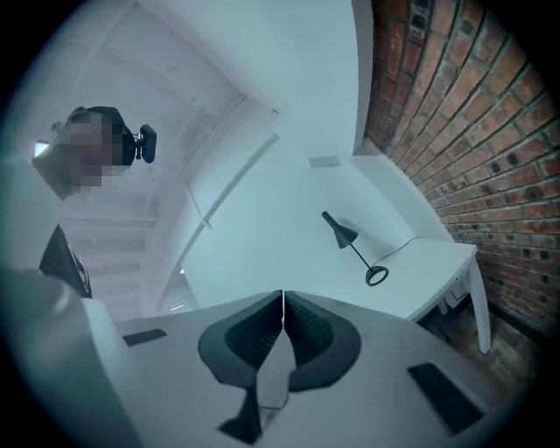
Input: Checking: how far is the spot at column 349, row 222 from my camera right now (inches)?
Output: 33.4 inches.
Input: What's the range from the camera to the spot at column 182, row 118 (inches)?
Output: 42.6 inches.
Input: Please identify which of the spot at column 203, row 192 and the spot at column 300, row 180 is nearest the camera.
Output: The spot at column 300, row 180.
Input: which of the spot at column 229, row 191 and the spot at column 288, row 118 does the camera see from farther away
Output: The spot at column 229, row 191.
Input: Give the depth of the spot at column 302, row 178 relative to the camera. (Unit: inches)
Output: 38.9 inches.
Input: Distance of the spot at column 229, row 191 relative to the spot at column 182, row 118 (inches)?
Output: 45.6 inches.
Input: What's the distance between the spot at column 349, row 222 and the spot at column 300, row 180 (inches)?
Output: 18.9 inches.
